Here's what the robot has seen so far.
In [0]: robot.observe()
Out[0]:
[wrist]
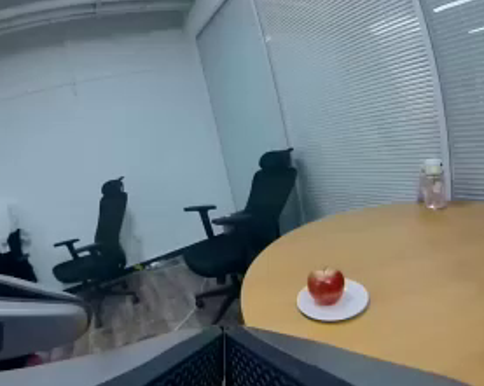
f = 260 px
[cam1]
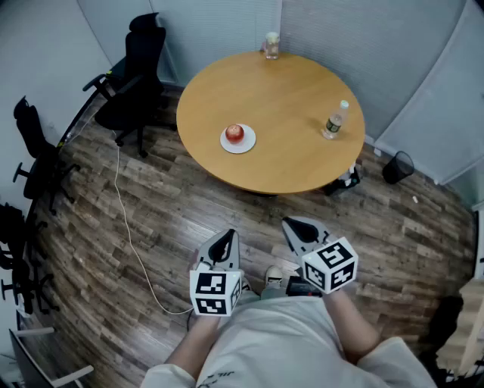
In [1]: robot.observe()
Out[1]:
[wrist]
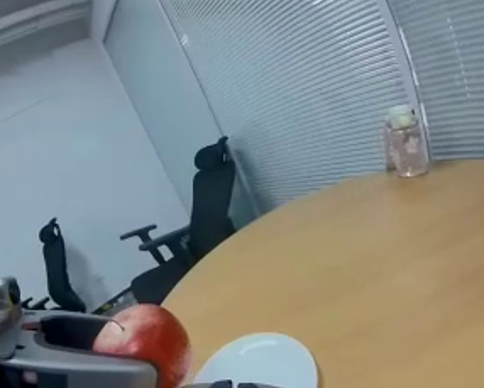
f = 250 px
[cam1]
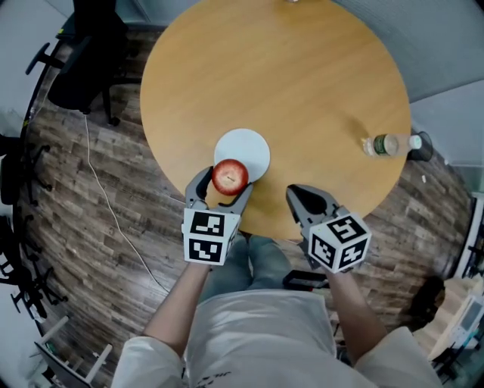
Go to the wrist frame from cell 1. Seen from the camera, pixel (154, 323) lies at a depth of sixteen centimetres.
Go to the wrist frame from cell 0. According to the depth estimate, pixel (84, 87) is two hundred thirteen centimetres from the camera.
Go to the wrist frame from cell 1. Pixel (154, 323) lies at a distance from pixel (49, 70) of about two hundred sixty-four centimetres.
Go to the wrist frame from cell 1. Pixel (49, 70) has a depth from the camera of one hundred eighty-nine centimetres.
